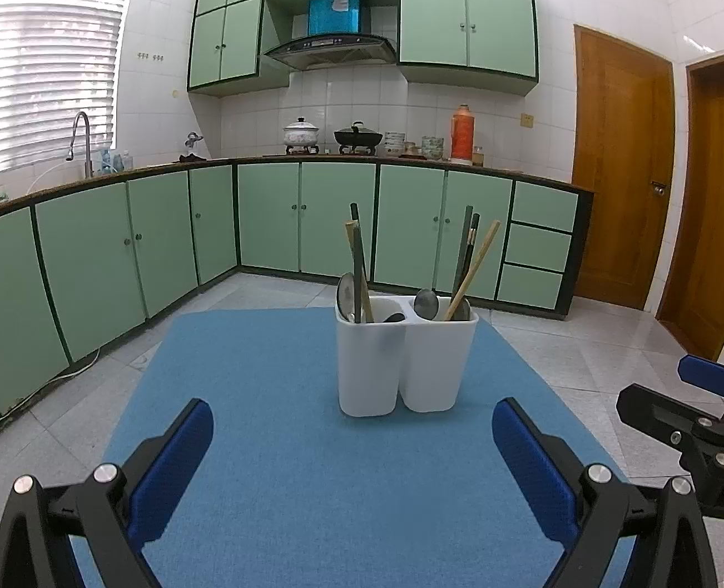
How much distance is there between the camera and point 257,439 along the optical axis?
33.0 cm

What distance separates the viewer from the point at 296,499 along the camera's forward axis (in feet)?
0.865

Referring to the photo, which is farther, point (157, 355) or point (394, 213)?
point (394, 213)

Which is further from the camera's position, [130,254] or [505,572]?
[130,254]

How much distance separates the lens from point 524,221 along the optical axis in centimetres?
166.3

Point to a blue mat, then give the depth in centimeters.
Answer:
(351, 500), 26.9 centimeters

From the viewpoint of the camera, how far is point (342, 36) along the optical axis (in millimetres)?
1594

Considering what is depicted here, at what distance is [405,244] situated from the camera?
1905 millimetres

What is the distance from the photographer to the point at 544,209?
1605 mm

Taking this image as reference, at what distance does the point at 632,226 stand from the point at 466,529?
2.636m

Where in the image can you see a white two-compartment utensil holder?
(411, 358)

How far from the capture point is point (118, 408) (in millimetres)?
966

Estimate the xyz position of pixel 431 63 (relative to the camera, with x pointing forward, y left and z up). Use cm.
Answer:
(156.7, -39.3, 128.7)

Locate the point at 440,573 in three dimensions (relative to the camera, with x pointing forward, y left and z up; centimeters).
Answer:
(19.8, -6.4, -21.9)

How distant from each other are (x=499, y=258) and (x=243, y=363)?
1638 millimetres

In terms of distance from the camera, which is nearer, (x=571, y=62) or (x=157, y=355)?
(x=157, y=355)

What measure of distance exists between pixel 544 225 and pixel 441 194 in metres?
0.585

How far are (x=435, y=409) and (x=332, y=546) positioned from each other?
0.688 ft

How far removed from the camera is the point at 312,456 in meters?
0.315
